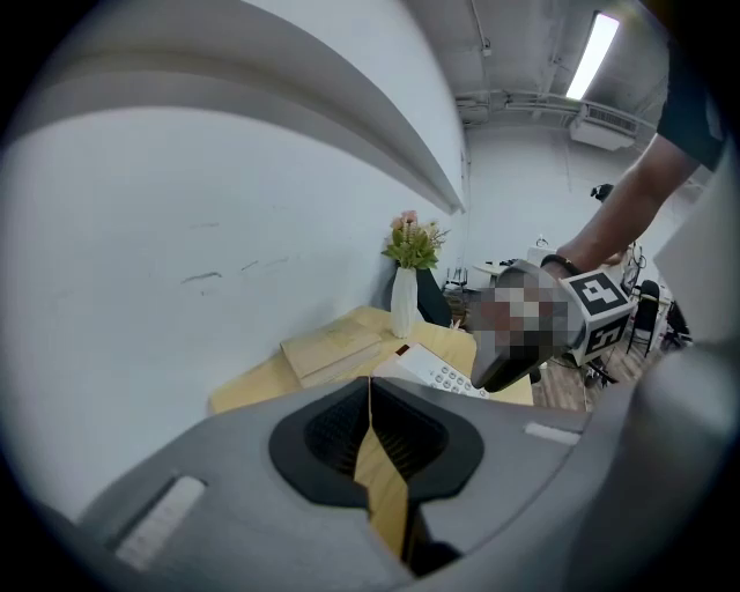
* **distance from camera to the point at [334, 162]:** 47.9 cm.
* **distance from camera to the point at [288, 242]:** 41.6 cm.
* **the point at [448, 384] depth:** 30.1 cm.
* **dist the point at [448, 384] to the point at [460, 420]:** 30.4 cm.
